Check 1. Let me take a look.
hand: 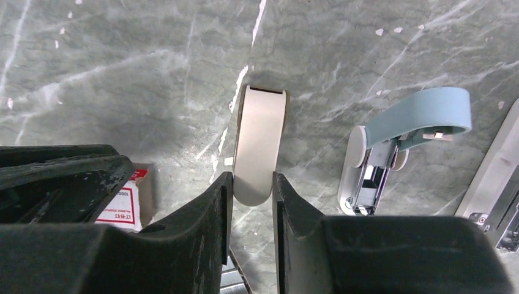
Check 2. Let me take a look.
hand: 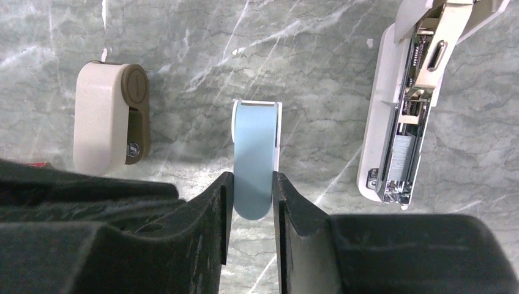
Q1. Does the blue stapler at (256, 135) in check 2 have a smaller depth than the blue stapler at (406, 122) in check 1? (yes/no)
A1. no

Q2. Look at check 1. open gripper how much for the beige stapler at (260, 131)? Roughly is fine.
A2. 2 centimeters

